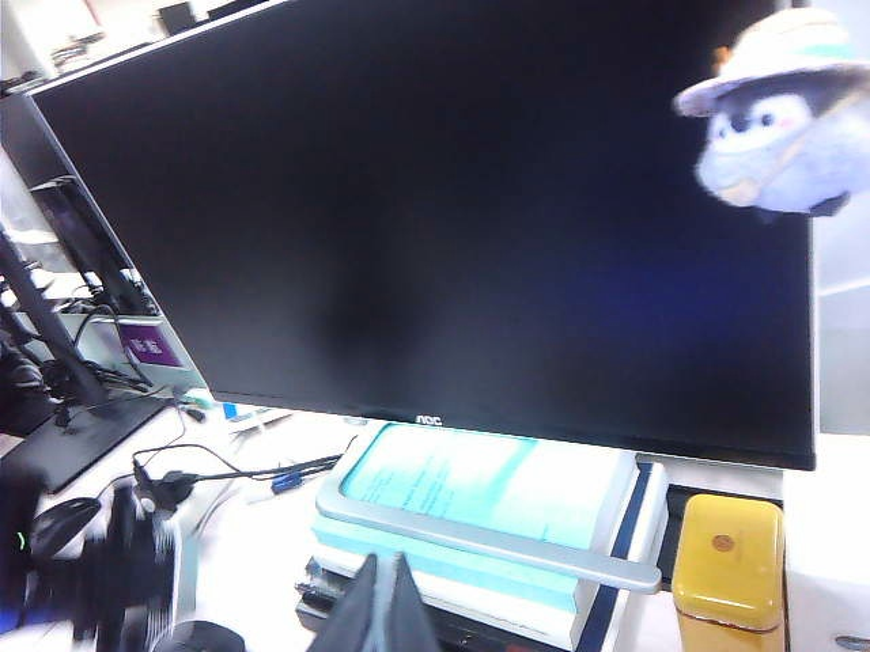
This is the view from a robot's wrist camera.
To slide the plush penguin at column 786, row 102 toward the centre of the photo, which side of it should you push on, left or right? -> Right.
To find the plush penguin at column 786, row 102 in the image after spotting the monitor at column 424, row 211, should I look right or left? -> Right.
